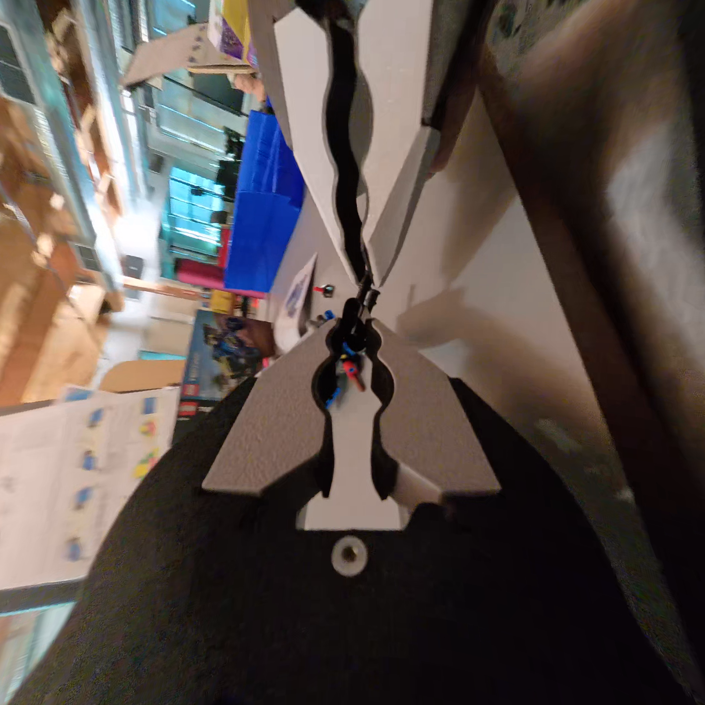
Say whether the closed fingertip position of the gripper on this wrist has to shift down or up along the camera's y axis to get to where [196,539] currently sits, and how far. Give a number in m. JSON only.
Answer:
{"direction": "down", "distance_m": 0.049}

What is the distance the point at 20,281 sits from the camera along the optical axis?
3.726 m

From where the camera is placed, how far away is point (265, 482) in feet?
0.213

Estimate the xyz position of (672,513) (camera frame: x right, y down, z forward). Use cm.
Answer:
(8.1, 4.0, 7.5)

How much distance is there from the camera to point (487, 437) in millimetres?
76

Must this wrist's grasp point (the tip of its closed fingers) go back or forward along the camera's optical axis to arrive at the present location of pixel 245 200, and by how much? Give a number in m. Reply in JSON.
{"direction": "forward", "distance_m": 0.320}

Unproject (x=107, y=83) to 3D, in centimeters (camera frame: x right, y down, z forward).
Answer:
(-374.4, -410.8, 451.2)

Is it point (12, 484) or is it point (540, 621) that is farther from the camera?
point (12, 484)

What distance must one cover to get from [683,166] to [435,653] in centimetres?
13.1

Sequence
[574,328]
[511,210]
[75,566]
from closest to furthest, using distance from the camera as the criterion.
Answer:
1. [574,328]
2. [511,210]
3. [75,566]

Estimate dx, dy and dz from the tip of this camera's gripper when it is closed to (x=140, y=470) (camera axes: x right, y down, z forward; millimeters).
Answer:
(-360, 214, 349)

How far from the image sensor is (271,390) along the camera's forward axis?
0.091 m

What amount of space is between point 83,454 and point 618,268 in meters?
0.724

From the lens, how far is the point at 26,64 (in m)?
2.539

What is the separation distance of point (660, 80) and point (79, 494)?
750 mm

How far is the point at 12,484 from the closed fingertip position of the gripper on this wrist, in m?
0.727

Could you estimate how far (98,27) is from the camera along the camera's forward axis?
156.86 inches

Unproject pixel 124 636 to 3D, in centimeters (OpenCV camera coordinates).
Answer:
(-3.2, 4.0, 4.1)

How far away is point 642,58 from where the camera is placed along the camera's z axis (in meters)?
0.096

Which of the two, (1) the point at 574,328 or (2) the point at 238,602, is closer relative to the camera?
(2) the point at 238,602

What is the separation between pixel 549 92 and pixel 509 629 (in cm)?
18.1

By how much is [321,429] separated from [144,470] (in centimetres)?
57.5

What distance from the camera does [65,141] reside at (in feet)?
10.817

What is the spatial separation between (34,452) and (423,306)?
0.729 meters

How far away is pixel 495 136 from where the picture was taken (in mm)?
140

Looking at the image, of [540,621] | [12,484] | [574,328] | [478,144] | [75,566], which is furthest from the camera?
[12,484]
